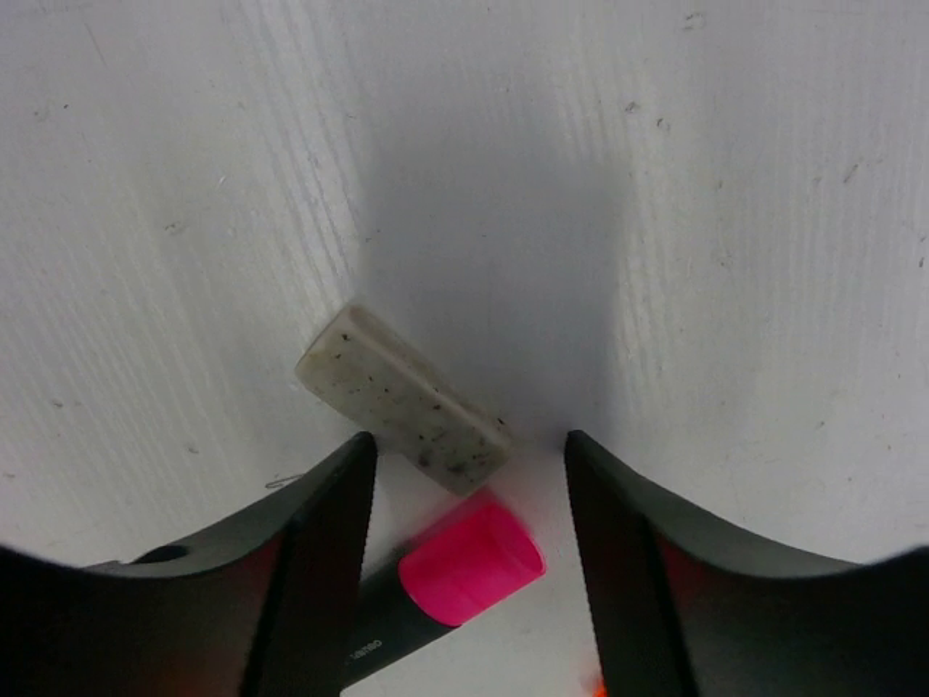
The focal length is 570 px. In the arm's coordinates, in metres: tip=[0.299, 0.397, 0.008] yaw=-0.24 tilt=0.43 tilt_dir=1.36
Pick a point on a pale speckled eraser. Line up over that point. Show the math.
Pale speckled eraser: pixel (402, 413)
Where the gripper would land: (470, 425)
Offset right in the picture ~ -0.016 m
Offset up in the picture ~ 0.007 m
Picture right, in the arm's axes = (cos(yaw), sin(yaw)) = (cos(-0.24), sin(-0.24)) = (0.971, -0.238)
Picture up, in the arm's axes = (-sin(yaw), cos(yaw)) = (0.238, 0.971)
Move = offset right * picture right + offset up * picture up = -0.016 * (0.971, -0.238) + 0.007 * (0.238, 0.971) = (-0.014, 0.011) m
Target = tip + move = (0.299, 0.397) + (-0.014, 0.011) = (0.285, 0.408) m
Length of the move = sqrt((-0.014)**2 + 0.011**2) = 0.018 m
Lined up before moving (within 0.02 m)? 0.018 < 0.02, so yes
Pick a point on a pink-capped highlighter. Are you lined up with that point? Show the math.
Pink-capped highlighter: pixel (468, 569)
Where the gripper would land: (470, 425)
Offset right in the picture ~ -0.001 m
Offset up in the picture ~ -0.035 m
Picture right, in the arm's axes = (cos(yaw), sin(yaw)) = (cos(-0.24), sin(-0.24)) = (0.971, -0.238)
Picture up, in the arm's axes = (-sin(yaw), cos(yaw)) = (0.238, 0.971)
Move = offset right * picture right + offset up * picture up = -0.001 * (0.971, -0.238) + (-0.035) * (0.238, 0.971) = (-0.009, -0.034) m
Target = tip + move = (0.299, 0.397) + (-0.009, -0.034) = (0.290, 0.363) m
Length of the move = sqrt((-0.009)**2 + (-0.034)**2) = 0.035 m
Lined up (within 0.02 m)? 0.035 >= 0.02, so no
